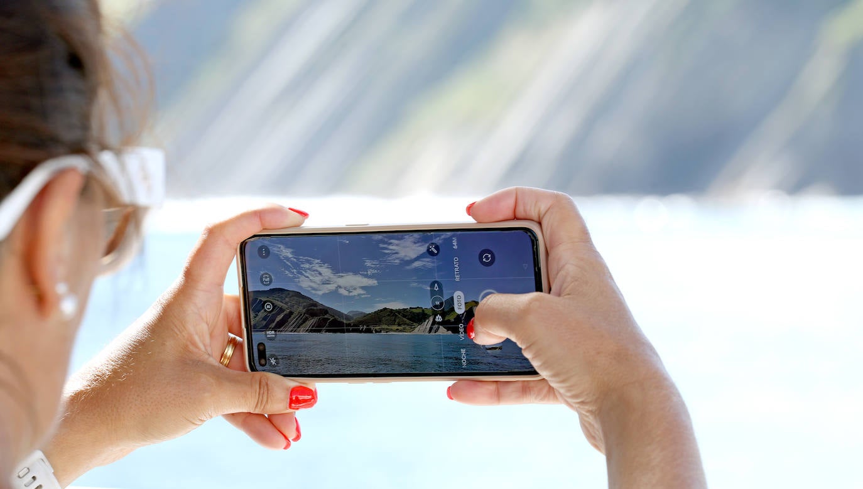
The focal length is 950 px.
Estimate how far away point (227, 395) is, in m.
0.484
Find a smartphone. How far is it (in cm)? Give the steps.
Position in the image: (385, 299)
Edge pixels: (242, 309), (546, 288)
Size in pixels = √((546 − 242)² + (309 − 288)²) = 305 px
True size ≈ 16.0 cm
Depth = focal length × true size / size in pixels = 950 × 16.0 / 305 = 49.8 cm
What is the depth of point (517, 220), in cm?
49.0
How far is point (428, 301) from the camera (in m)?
0.500
